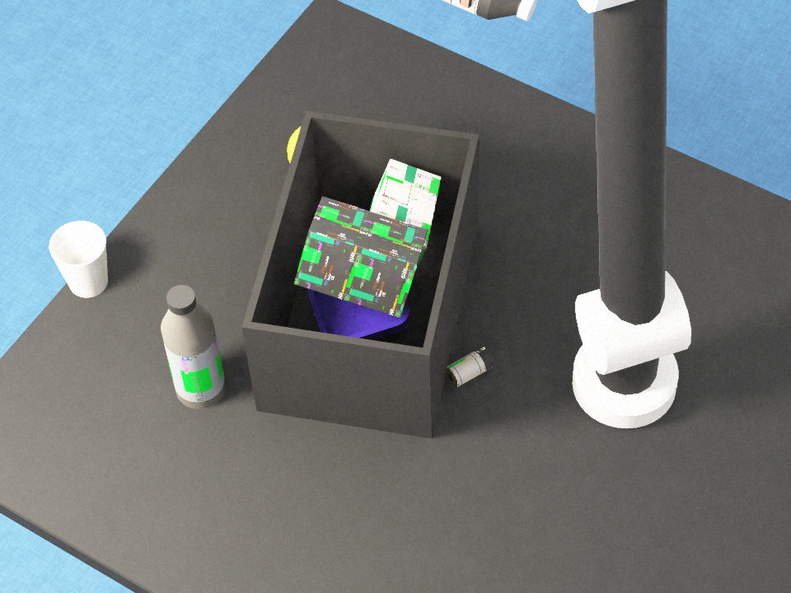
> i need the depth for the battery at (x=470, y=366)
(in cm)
206cm
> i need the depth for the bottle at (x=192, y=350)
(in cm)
197cm
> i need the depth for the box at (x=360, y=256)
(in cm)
194cm
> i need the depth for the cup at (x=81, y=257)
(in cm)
217cm
